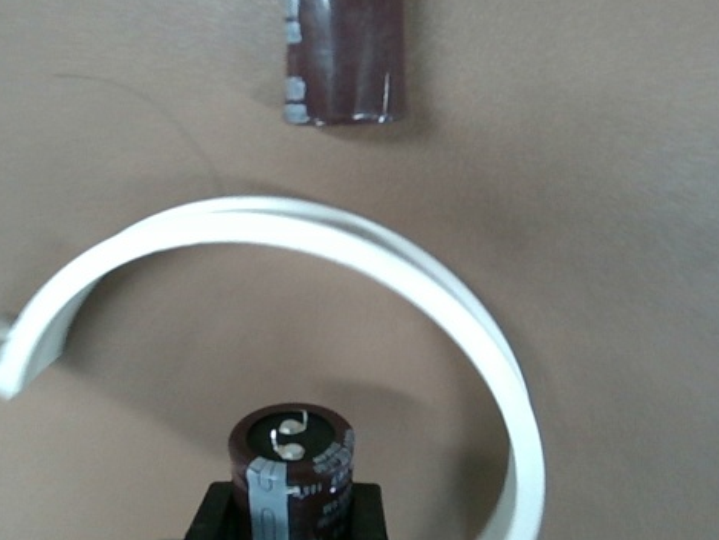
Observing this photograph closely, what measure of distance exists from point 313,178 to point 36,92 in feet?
0.263

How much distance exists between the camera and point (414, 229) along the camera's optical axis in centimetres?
16.3

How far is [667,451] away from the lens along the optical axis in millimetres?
176

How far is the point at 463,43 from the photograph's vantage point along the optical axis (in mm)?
148

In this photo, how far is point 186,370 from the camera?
18.4 cm

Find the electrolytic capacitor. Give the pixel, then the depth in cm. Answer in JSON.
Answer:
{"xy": [295, 499], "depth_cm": 12.6}

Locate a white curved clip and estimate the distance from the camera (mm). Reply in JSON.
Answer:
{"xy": [295, 230], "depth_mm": 142}

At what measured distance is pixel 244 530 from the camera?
0.135 m

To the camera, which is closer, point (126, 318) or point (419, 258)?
point (419, 258)

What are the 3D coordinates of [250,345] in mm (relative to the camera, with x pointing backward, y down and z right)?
(-179, 23, -33)

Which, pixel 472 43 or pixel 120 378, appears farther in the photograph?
pixel 120 378

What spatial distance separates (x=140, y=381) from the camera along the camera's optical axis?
7.37 inches

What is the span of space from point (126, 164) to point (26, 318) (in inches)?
1.98

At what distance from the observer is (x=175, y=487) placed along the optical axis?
199mm

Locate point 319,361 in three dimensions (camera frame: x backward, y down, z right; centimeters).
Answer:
(-17.8, 2.8, -1.2)

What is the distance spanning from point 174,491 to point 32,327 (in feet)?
0.259

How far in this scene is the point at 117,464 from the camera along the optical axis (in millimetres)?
199

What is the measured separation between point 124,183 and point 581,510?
17.0 centimetres

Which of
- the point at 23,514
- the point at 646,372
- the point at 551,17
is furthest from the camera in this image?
the point at 23,514
